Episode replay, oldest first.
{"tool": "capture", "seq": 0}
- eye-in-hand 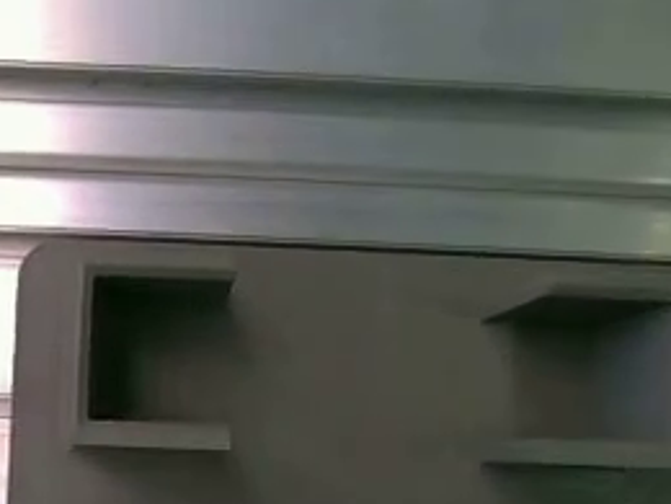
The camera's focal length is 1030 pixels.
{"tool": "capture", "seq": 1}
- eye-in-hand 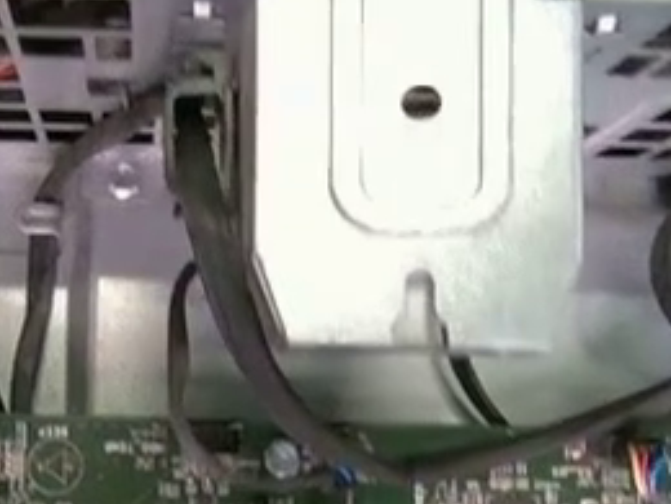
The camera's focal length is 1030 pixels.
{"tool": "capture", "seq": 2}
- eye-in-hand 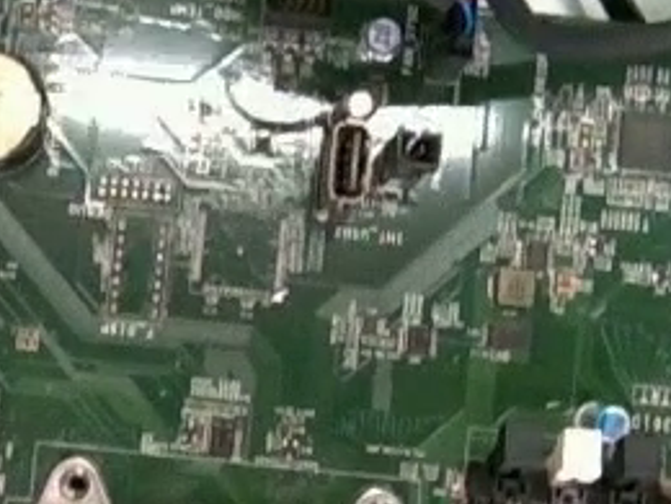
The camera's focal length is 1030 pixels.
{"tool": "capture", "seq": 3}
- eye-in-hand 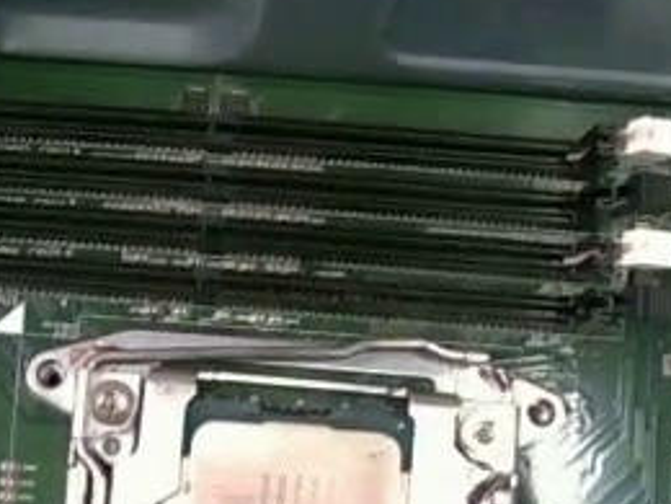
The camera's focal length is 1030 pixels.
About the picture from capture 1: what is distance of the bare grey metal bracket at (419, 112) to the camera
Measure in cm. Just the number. 15.9
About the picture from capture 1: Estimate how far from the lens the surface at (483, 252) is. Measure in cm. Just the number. 15.6
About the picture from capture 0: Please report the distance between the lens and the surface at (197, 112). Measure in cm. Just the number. 25.2
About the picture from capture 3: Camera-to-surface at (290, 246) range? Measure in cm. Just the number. 20.2
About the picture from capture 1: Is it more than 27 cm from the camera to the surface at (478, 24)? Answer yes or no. No.
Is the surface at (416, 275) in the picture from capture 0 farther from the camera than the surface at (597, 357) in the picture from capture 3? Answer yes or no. Yes.
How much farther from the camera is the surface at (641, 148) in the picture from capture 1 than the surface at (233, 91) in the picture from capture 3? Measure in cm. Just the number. 4.1
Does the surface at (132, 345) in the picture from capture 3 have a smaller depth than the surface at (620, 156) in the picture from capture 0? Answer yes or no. Yes.
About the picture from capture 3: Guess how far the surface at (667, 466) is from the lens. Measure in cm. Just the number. 20.6
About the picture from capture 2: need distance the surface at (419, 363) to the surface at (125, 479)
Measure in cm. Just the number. 5.9
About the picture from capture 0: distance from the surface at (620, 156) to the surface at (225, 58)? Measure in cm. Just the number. 9.8
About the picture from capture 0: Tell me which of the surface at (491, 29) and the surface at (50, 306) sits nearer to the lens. surface at (50, 306)
